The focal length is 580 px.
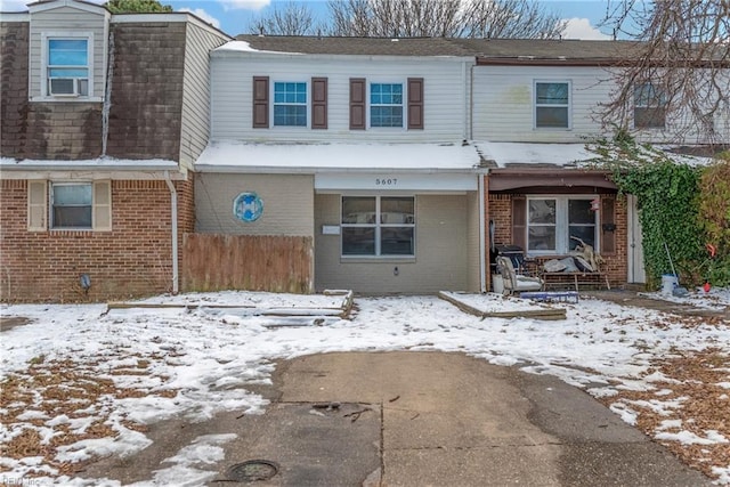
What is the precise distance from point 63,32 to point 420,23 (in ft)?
64.2

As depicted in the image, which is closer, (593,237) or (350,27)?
(593,237)

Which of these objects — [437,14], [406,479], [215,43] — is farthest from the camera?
[437,14]

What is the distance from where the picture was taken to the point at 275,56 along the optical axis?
14102 millimetres

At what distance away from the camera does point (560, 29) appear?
1129 inches

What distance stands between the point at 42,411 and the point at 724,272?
13.1 m

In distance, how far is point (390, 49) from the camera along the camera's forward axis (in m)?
15.4

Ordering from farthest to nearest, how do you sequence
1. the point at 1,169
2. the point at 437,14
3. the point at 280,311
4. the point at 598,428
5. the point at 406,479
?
the point at 437,14
the point at 1,169
the point at 280,311
the point at 598,428
the point at 406,479

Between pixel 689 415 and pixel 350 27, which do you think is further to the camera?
pixel 350 27

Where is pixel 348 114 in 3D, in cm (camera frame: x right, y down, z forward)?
(-41, -316, 1421)

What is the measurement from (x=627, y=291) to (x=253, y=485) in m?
12.0

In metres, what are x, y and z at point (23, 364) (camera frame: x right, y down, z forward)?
(-3.63, 1.29, 6.16)

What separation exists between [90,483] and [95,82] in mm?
10602

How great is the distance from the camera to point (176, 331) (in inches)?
313

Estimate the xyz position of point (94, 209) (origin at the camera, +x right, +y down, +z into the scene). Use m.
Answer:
(-5.57, -0.70, 11.91)

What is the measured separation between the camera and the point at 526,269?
1398 cm

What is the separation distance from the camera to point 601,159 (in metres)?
13.3

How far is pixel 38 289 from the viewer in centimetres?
1175

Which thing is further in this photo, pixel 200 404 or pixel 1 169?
pixel 1 169

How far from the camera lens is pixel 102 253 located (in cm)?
1181

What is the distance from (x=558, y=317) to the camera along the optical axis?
9.28 metres

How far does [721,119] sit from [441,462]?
14.9m

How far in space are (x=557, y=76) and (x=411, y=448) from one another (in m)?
12.7
